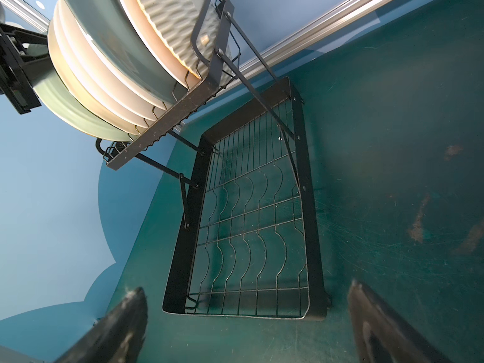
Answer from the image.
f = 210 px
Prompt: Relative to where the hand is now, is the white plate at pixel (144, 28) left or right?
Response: Left.

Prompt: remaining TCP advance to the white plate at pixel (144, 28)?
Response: 18.2 centimeters.

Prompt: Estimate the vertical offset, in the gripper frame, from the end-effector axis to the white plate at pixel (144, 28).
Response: 11.2 centimeters up.

